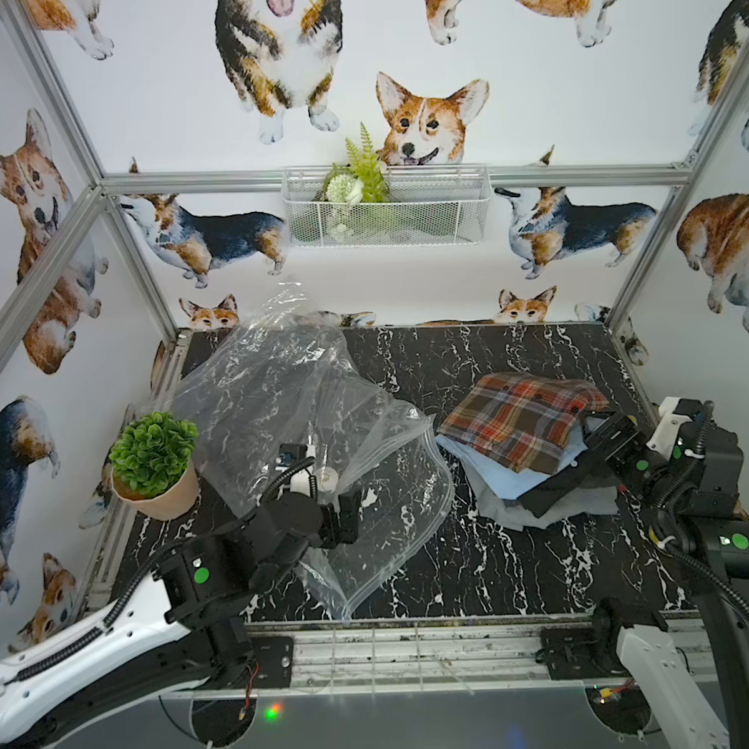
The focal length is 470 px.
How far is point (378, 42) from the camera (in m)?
0.79
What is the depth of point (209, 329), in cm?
126.5
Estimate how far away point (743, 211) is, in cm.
85.4
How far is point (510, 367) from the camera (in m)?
1.16
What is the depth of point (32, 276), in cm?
74.5
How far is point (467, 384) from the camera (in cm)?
112.1
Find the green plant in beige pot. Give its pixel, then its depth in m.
(154, 472), 0.825 m
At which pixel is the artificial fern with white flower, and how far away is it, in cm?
(362, 180), 83.3 cm
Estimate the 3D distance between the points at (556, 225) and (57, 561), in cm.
119.7
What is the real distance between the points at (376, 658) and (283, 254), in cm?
84.9
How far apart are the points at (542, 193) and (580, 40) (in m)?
0.28
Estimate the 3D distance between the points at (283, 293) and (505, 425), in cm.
60.7
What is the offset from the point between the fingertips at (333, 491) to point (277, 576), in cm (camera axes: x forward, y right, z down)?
-18.9, -4.8, 4.8
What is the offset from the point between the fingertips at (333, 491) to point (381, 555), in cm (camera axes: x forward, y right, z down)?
14.3, 7.5, 15.6
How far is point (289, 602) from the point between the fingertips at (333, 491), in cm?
25.3
